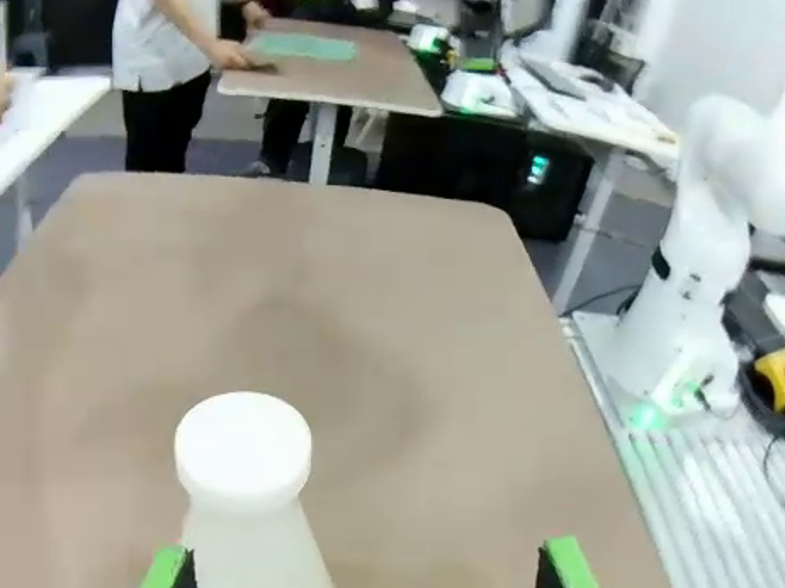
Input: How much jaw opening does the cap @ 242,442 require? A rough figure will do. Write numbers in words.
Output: fifty millimetres
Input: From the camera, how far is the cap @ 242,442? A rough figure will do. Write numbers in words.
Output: two hundred twenty-nine millimetres
